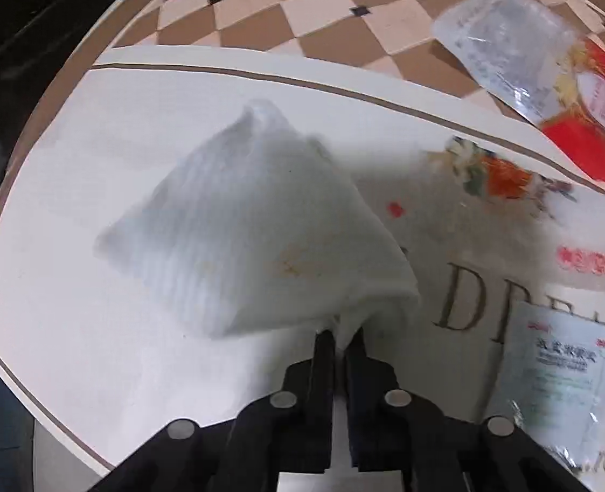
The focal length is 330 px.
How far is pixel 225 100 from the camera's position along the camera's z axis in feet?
0.644

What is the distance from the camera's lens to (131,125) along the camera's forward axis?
0.650 ft

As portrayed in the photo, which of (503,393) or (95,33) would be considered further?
(95,33)

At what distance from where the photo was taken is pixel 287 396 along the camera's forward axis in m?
0.080

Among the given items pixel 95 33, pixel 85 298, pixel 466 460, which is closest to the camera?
pixel 466 460

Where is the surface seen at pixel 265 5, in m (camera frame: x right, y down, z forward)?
(-0.037, -0.205, 0.227)

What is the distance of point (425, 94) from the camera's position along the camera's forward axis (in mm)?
186

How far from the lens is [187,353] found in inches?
6.10

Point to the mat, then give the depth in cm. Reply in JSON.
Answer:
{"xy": [90, 367], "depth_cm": 15.7}

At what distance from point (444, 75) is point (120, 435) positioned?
0.308 meters

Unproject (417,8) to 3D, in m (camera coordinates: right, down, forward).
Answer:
(0.092, -0.205, 0.217)

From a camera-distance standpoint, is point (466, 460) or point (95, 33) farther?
point (95, 33)

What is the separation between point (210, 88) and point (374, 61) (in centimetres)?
11.3

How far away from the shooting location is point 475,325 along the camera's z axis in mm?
139

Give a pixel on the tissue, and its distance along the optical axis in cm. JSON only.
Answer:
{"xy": [257, 232], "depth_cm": 14.1}

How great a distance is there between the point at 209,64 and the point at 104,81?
0.101 m

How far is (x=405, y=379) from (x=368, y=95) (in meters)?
0.164

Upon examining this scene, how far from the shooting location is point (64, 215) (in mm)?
184

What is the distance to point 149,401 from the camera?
15.0 centimetres
